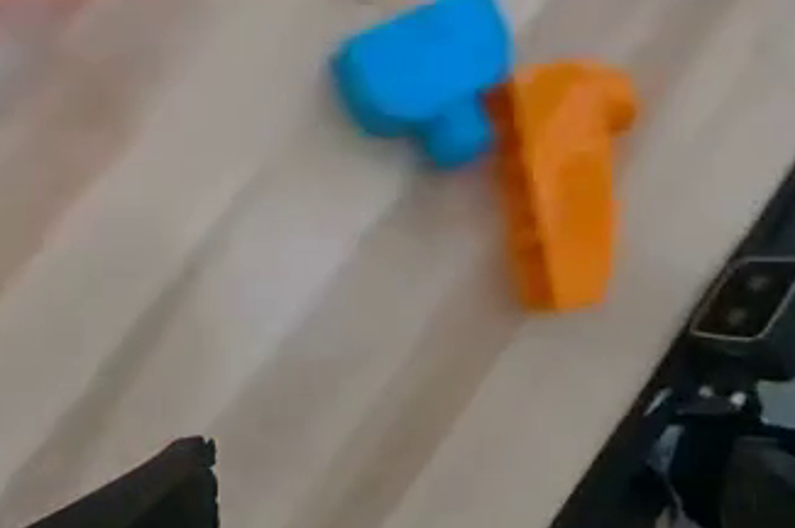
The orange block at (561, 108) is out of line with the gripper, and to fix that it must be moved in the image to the left.
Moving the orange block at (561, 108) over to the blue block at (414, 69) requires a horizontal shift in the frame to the left.
